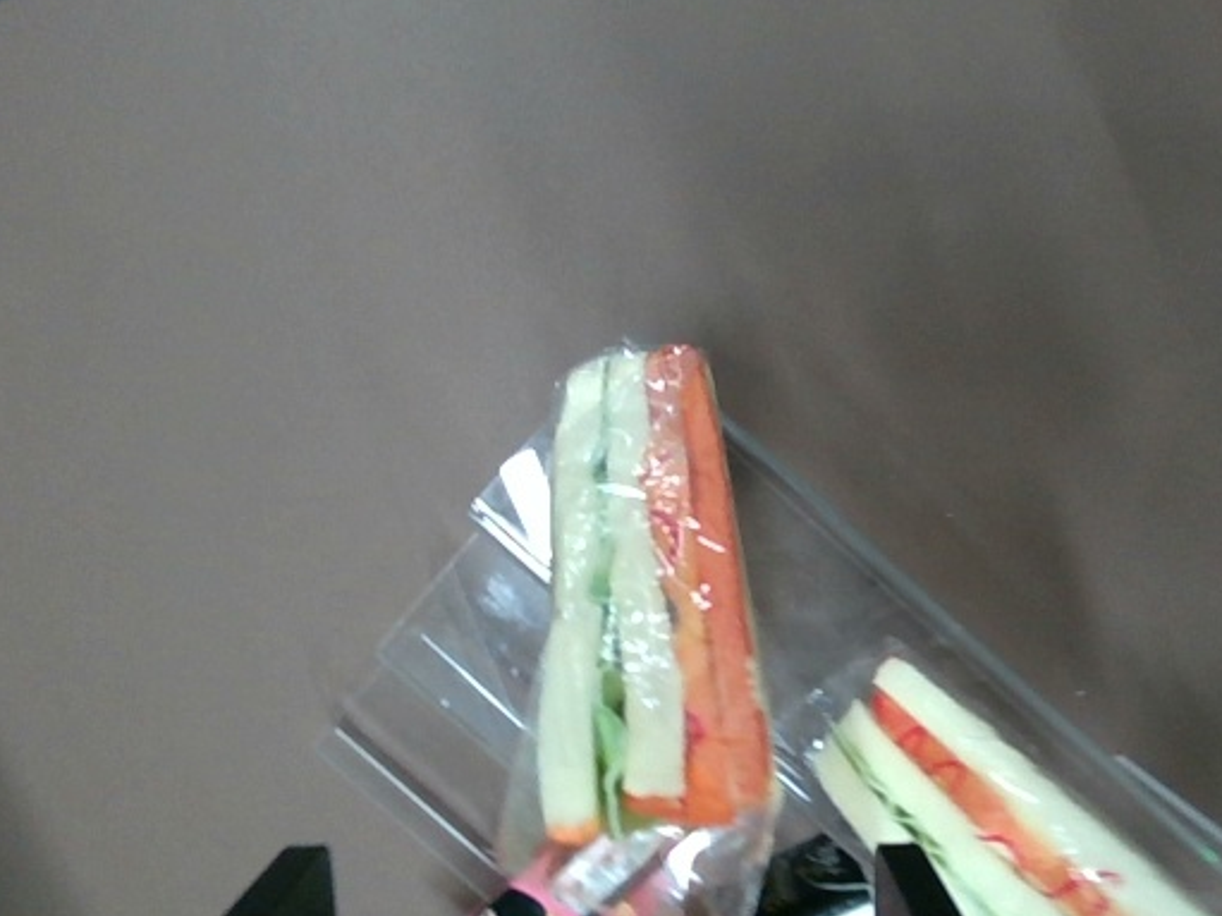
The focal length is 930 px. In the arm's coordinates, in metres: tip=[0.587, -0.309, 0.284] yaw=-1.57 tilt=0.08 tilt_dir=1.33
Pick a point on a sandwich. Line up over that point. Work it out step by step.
Sandwich: pixel (651, 594)
Spot straight below the gripper: (637, 774)
Error right in the image ~ 0.000 m
Error up in the image ~ 0.032 m
Image right, in the arm's axes = (cos(yaw), sin(yaw)) = (cos(-1.57), sin(-1.57)) = (0.001, -1.000)
Image up, in the arm's axes = (-sin(yaw), cos(yaw)) = (1.000, 0.001)
Move = error right * image right + error up * image up = 0.000 * (0.001, -1.000) + 0.032 * (1.000, 0.001) = (0.032, 0.000) m
Target = tip + move = (0.587, -0.309) + (0.032, 0.000) = (0.619, -0.309) m
Length of the move = sqrt(0.032**2 + 0.000**2) = 0.032 m
Lined up to begin with (within 0.02 m)? 0.032 >= 0.02, so no
